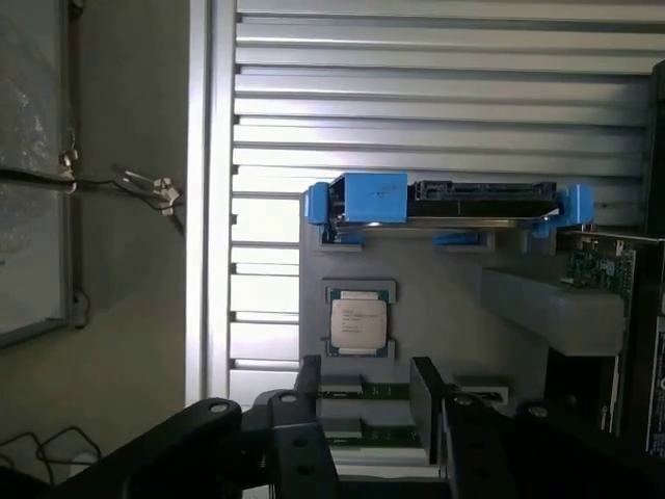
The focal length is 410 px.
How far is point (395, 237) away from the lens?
322 millimetres

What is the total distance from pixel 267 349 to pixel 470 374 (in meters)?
0.17

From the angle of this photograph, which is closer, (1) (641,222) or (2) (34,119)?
(1) (641,222)

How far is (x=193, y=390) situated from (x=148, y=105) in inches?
39.82

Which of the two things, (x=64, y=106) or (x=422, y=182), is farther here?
(x=64, y=106)

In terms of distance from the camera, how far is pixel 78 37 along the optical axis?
111.4cm

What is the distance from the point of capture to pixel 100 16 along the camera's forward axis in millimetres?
1109

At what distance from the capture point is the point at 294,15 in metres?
0.32

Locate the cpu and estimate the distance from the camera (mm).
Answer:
(358, 320), 313 mm

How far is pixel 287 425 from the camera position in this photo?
0.311 ft

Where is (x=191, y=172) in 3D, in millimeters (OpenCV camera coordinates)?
(-113, -66, 329)

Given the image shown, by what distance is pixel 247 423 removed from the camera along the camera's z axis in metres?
0.10

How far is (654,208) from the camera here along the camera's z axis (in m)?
0.30

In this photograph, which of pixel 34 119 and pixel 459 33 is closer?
pixel 459 33

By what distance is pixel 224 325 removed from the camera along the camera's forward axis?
337mm

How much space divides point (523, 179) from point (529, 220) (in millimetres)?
165

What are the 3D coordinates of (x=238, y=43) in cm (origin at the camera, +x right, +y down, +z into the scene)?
(-7.5, -17.0, 32.6)

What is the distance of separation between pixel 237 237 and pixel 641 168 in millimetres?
328
